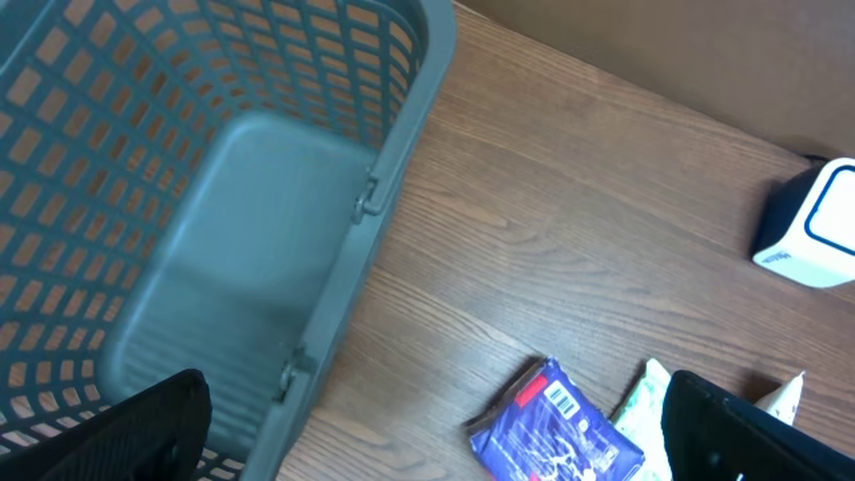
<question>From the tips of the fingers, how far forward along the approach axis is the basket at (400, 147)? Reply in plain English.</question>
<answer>17.1 centimetres ahead.</answer>
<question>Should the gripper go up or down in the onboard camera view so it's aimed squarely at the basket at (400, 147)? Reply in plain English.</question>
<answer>It has to go up to point at the basket at (400, 147).</answer>
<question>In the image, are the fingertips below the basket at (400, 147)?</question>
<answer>Yes.</answer>
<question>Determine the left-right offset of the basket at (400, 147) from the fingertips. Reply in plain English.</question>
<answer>Should be 1.6 centimetres to the left.</answer>
